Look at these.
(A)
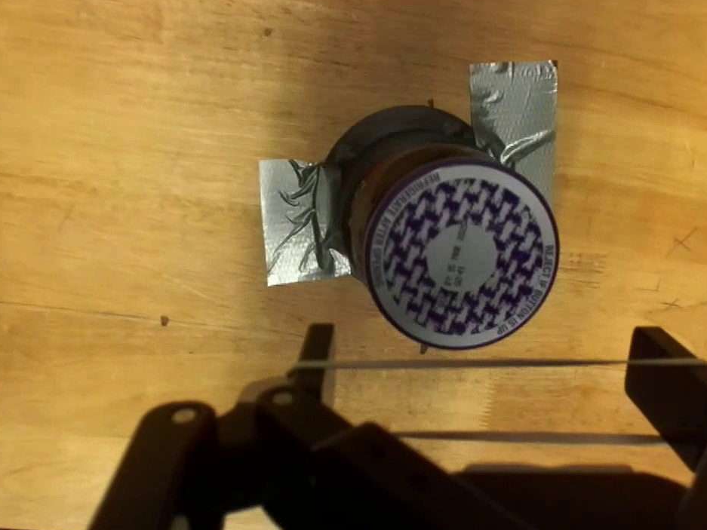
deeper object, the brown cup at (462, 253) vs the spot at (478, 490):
the brown cup at (462, 253)
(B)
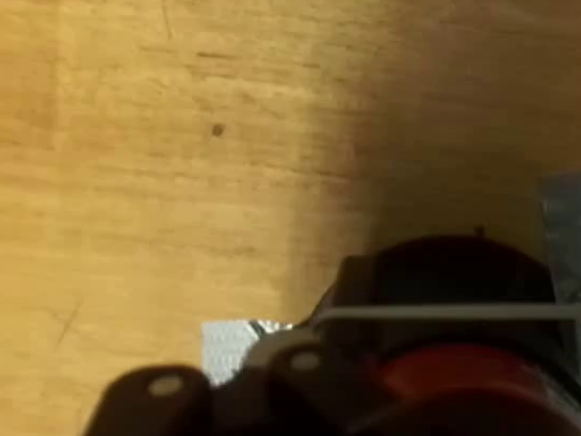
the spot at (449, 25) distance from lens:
9.4 in
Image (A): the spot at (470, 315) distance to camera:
6.9 in
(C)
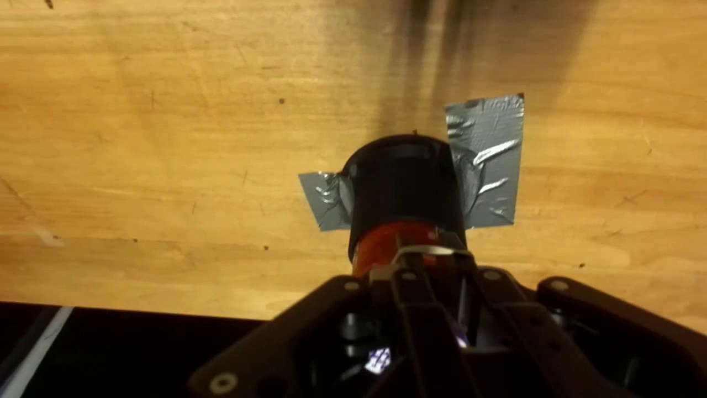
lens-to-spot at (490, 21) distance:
8.5 in
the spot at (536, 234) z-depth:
13.3 in
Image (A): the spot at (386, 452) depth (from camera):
3.6 in
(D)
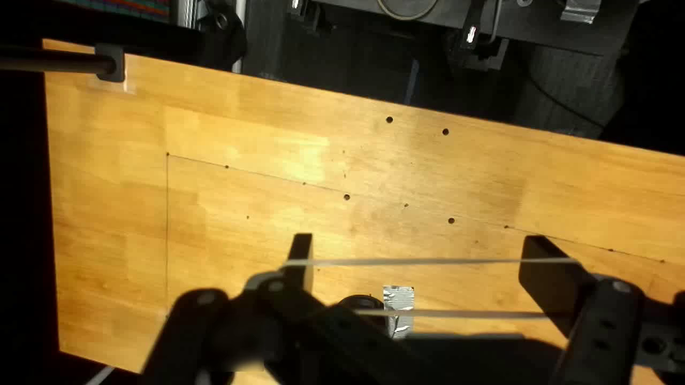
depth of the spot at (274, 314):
4.2 in
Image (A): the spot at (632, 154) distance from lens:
11.9 in
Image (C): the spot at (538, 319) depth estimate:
3.8 in
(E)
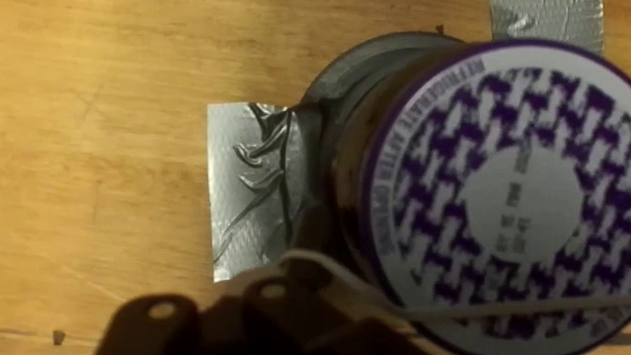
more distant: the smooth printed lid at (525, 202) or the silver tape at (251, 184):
the silver tape
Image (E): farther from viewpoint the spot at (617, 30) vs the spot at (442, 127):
the spot at (617, 30)
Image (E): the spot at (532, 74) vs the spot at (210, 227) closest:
the spot at (532, 74)
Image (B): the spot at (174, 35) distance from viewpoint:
10.0 in
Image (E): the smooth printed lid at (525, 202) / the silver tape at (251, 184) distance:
5.8 in
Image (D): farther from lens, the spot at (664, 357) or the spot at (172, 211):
the spot at (172, 211)
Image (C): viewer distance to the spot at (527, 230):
13.2 in
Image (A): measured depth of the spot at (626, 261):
12.5 in
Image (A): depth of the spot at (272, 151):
11.6 in
